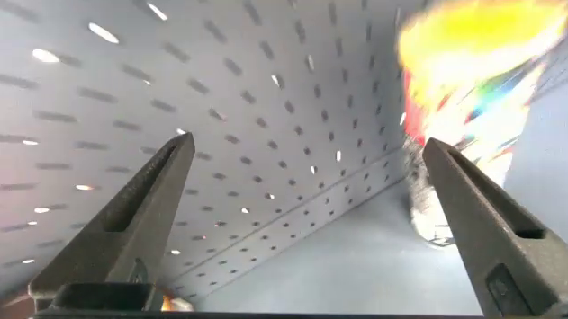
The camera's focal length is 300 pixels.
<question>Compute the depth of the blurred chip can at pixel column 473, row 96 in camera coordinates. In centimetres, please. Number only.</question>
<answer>16.0</answer>
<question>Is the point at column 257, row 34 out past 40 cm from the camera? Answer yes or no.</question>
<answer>no</answer>
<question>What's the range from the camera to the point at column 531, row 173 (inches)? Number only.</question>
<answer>12.4</answer>
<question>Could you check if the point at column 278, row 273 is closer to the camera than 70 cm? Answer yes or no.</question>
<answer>yes</answer>
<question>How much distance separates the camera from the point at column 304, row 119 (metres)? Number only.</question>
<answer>0.242</answer>
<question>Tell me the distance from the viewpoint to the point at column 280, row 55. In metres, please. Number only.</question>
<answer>0.205</answer>
